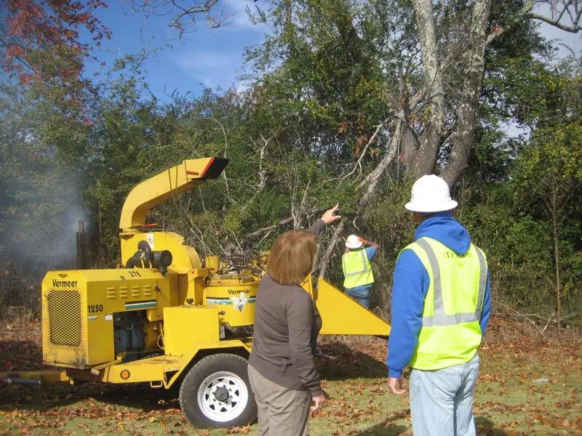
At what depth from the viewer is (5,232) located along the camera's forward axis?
1169cm

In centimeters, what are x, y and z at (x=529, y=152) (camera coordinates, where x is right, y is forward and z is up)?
(515, 1302, 142)

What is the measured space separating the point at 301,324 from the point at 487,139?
11990mm

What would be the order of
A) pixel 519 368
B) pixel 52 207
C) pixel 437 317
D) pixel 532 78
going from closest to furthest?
pixel 437 317, pixel 519 368, pixel 52 207, pixel 532 78

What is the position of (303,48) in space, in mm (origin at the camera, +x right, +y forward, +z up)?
(274, 12977, 3662)

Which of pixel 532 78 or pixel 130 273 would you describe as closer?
pixel 130 273

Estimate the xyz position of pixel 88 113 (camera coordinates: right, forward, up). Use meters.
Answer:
(-4.25, 12.62, 2.19)

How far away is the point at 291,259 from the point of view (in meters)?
3.47

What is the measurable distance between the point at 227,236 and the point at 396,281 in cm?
899

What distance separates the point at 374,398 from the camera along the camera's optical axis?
23.5ft

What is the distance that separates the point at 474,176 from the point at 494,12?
4154mm

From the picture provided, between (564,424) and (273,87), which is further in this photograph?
(273,87)

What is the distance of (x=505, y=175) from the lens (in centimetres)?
1427

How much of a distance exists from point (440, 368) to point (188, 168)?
4368 millimetres

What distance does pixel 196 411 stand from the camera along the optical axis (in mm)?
5926

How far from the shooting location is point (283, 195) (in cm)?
1245

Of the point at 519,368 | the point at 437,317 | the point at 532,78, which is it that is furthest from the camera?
the point at 532,78

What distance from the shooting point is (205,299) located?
6.74 meters

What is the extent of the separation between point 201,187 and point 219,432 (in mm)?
7226

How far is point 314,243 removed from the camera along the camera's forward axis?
3.54 meters

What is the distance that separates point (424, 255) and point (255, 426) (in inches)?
141

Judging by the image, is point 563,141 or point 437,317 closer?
point 437,317

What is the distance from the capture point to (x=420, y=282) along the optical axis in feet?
10.2
